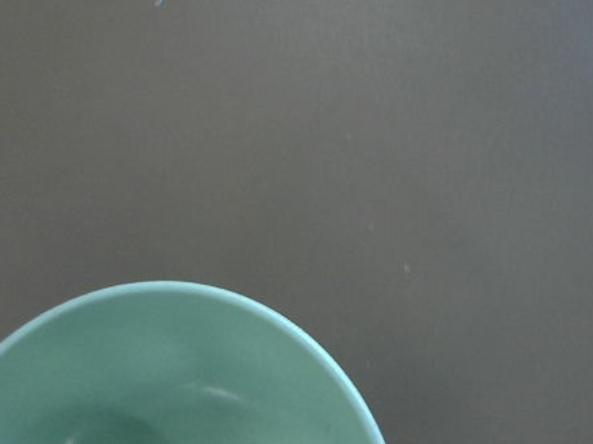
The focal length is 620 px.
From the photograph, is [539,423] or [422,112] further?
[422,112]

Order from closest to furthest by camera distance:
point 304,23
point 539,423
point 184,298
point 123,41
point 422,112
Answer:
point 184,298, point 539,423, point 422,112, point 304,23, point 123,41

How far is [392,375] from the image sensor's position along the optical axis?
0.815 ft

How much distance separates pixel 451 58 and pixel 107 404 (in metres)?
0.20

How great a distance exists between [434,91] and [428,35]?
0.03 meters

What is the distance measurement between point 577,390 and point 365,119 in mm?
141

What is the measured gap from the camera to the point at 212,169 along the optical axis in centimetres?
28.8

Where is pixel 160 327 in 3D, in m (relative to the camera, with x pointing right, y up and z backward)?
(-0.042, -0.033, -0.201)

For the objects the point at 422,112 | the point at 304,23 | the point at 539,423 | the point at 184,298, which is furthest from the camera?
the point at 304,23

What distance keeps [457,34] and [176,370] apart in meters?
0.19

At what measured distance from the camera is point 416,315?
0.825 ft

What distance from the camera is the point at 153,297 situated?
195 millimetres

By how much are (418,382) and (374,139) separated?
0.343 ft

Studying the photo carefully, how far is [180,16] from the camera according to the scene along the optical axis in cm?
31.2

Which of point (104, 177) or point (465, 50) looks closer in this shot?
point (465, 50)

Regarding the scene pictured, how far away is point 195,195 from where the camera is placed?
287 mm

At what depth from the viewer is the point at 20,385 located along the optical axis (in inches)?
7.52

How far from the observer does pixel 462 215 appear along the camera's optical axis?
25.6 centimetres

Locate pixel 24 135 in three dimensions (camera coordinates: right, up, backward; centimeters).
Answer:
(-13.3, 4.3, -31.6)

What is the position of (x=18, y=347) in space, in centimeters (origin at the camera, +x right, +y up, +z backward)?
(-7.9, -3.6, -18.5)

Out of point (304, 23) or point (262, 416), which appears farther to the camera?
point (304, 23)

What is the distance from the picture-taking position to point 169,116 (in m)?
0.30
